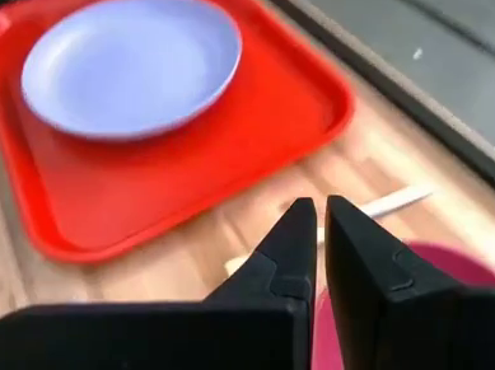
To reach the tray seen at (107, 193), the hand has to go left.
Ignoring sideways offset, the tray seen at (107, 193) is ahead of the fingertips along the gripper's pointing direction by 269 millimeters.
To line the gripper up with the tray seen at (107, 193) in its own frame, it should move 180 millimeters left and 135 millimeters down.
